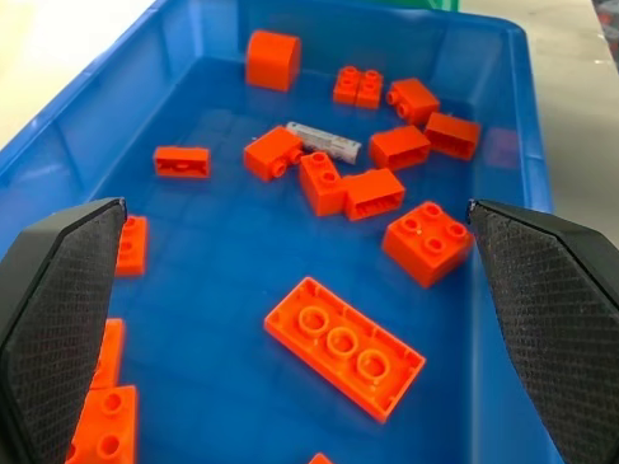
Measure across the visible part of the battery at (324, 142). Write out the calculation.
Real size: about 3.9 cm
Endpoints: (293, 132), (357, 154)
Apparent size = sqrt((357 - 293)^2 + (154 - 132)^2) = 68 px
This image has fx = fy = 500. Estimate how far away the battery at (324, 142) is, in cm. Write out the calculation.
Depth = focal length * real size / apparent size = 500 * 3.9 / 68 = 28.7 cm
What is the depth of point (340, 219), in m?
0.264
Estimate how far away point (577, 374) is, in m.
0.068
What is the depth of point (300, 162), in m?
0.276
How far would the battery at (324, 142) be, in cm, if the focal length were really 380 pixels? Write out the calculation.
Depth = focal length * real size / apparent size = 380 * 3.9 / 68 = 21.8 cm
